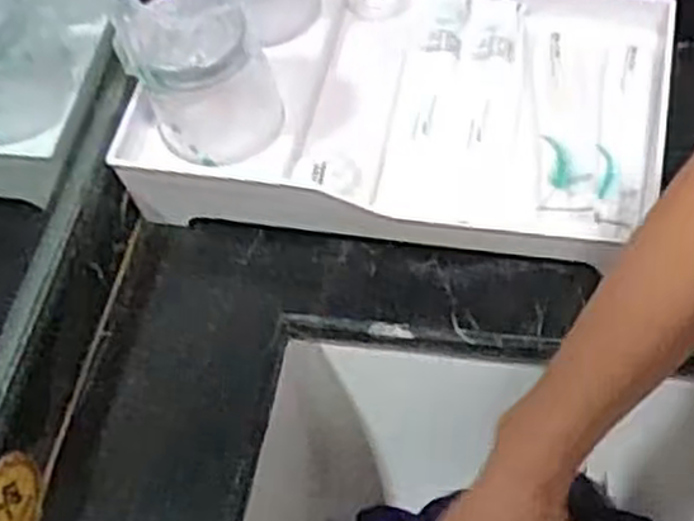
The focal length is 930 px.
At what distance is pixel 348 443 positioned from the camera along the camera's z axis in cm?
63.2

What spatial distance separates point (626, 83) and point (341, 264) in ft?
0.81

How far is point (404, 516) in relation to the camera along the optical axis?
2.017 ft

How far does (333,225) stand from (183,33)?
13.1 centimetres

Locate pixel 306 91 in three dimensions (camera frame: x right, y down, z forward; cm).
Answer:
(-2.2, -10.7, 65.2)

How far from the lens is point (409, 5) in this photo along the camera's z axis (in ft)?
2.26

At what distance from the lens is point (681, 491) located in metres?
0.56

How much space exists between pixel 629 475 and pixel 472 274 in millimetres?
170

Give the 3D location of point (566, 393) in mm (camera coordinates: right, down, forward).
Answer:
(108, 65, 447)

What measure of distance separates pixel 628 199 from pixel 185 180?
10.74 inches

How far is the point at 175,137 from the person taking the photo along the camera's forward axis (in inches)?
23.99

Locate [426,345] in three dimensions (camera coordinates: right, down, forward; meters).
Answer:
(0.051, 0.054, 0.587)

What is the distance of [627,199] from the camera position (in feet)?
1.93

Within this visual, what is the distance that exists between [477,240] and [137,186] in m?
0.21

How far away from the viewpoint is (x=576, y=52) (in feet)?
2.19

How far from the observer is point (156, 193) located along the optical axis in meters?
0.62

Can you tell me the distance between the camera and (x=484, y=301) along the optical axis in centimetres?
58.0

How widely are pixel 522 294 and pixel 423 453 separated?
133mm
